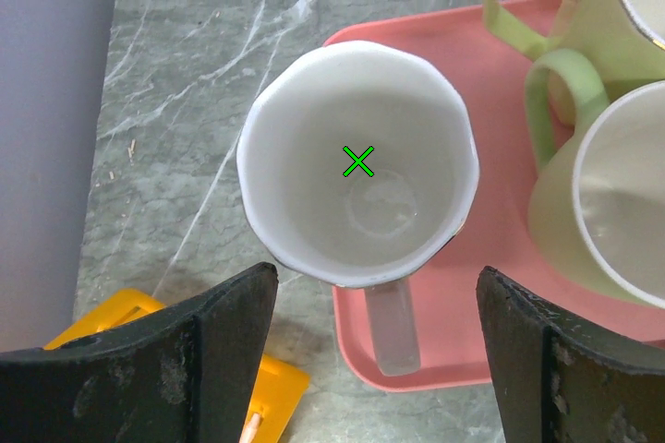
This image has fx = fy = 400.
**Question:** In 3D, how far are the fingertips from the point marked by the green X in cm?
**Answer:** About 8.8 centimetres from the point marked by the green X.

